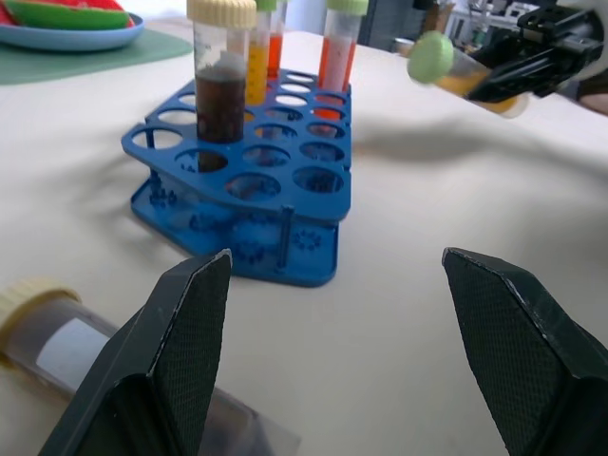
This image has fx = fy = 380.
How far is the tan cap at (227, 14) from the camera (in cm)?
18.2
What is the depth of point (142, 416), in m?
0.060
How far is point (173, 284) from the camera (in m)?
0.075
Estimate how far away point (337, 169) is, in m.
0.215
